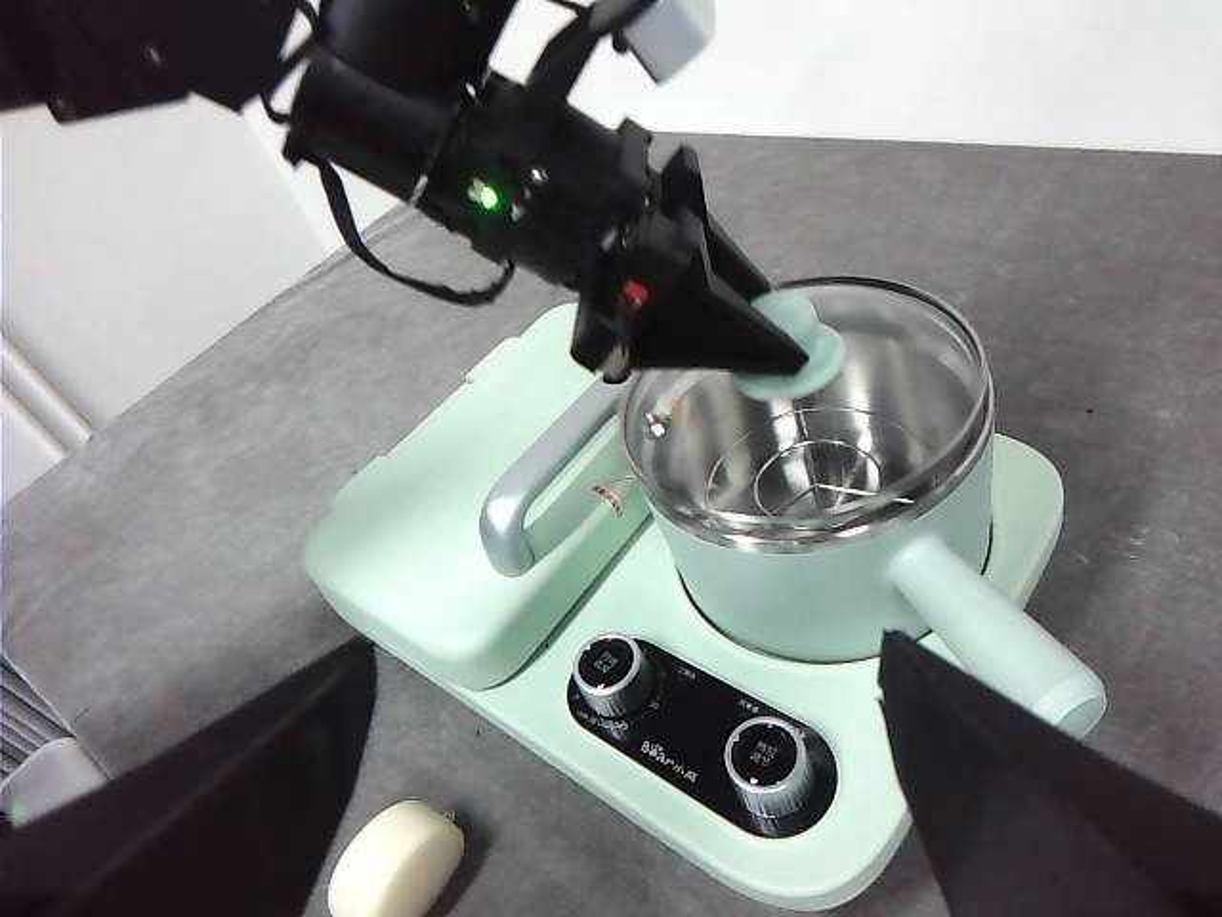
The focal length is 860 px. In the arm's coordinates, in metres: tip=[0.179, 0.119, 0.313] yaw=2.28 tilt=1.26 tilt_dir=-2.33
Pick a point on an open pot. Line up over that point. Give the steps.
Open pot: at (841, 554)
Spot straight below the gripper: below the picture
Offset right in the picture ≈ 0.036 m
Offset up in the picture ≈ 0.155 m
Picture right, in the arm's axes = (cos(yaw), sin(yaw)) = (cos(2.28), sin(2.28)) = (-0.651, 0.759)
Picture up, in the arm's axes = (-sin(yaw), cos(yaw)) = (-0.759, -0.651)
Move = offset right · picture right + offset up · picture up = 0.036 · (-0.651, 0.759) + 0.155 · (-0.759, -0.651) = (-0.141, -0.074) m
New position = tip + move = (0.179, 0.119) + (-0.141, -0.074) = (0.038, 0.045) m
Length of the move = √((-0.141)² + (-0.074)²) = 0.159 m
Lined up before moving (within 0.02 m)? 0.159 ≥ 0.02, so no
